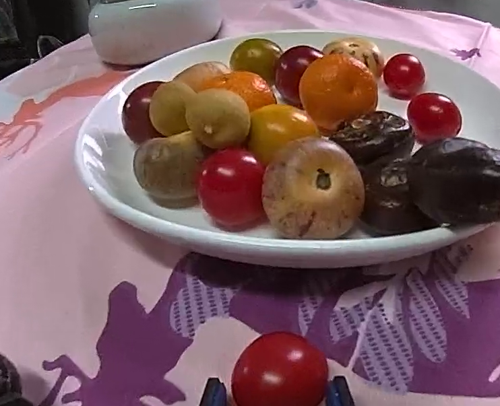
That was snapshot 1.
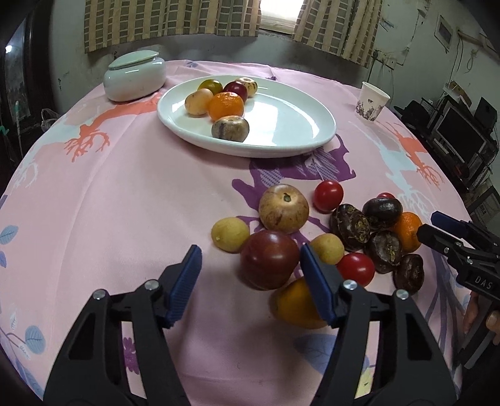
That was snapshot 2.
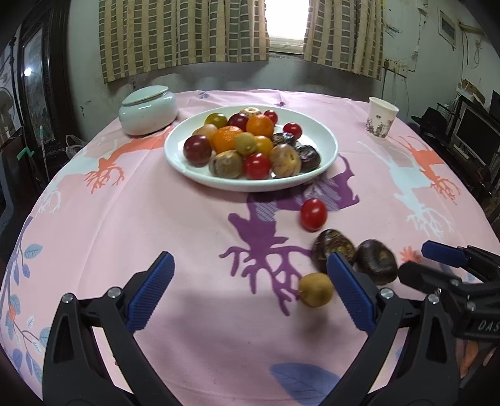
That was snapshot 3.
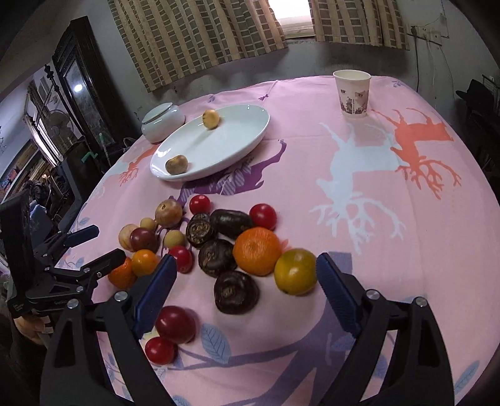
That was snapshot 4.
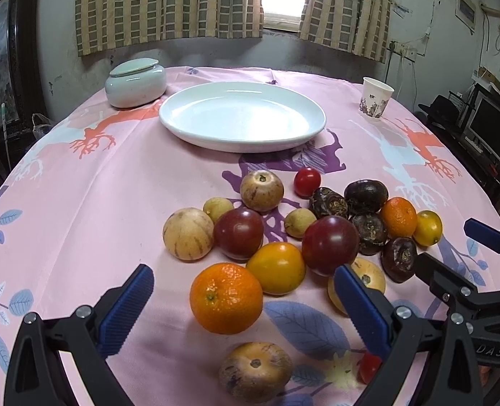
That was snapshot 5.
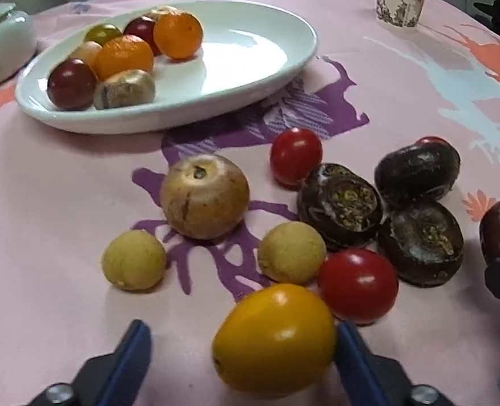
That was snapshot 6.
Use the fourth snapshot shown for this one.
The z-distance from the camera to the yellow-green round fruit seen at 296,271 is 14.0 cm.
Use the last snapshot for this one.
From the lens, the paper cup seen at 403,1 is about 33.6 cm away.
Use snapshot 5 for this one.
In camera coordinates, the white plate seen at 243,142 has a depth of 23.1 cm.
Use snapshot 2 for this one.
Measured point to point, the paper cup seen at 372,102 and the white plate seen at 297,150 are 29.7 cm apart.
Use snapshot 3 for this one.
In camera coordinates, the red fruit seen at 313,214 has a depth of 17.3 cm.
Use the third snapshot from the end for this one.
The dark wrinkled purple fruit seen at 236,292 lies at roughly 15.6 cm from the camera.
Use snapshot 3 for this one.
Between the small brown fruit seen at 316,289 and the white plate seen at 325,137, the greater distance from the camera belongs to the white plate.
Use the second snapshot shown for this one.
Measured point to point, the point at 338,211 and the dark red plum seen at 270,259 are 8.8 cm apart.
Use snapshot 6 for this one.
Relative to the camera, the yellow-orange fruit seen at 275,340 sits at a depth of 9.8 cm.
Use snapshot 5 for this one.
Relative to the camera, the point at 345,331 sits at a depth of 13.5 cm.
